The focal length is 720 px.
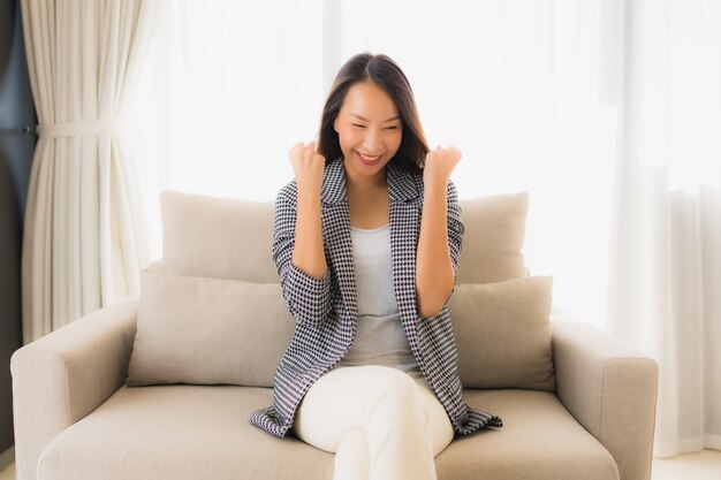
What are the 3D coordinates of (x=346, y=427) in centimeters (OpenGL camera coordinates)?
(-3, -38, -146)

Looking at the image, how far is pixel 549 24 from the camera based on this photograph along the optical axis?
2664 mm

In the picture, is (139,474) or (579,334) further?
(579,334)

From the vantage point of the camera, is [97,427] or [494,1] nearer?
[97,427]

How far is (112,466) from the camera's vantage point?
5.09 feet

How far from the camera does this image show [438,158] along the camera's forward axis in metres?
1.73

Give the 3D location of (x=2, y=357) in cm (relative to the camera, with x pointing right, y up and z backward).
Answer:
(-126, -41, -254)

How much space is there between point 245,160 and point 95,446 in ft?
4.48

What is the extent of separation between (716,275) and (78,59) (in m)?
2.47

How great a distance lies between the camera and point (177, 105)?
2.72 meters

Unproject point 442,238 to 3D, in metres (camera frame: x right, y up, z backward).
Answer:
(0.19, 0.00, -1.70)

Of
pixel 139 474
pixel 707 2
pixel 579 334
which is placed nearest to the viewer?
pixel 139 474

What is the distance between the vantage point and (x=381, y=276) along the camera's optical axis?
176 centimetres

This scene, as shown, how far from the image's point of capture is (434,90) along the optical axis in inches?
106

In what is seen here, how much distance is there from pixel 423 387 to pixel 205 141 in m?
1.45

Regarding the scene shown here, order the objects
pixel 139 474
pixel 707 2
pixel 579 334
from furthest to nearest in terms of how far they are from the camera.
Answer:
pixel 707 2, pixel 579 334, pixel 139 474

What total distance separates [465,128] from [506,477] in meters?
1.50

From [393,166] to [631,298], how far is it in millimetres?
1298

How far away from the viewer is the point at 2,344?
2.54m

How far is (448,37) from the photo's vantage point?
267 centimetres

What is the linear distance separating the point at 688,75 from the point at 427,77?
3.09ft

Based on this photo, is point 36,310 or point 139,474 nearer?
point 139,474

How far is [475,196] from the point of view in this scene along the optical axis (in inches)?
107
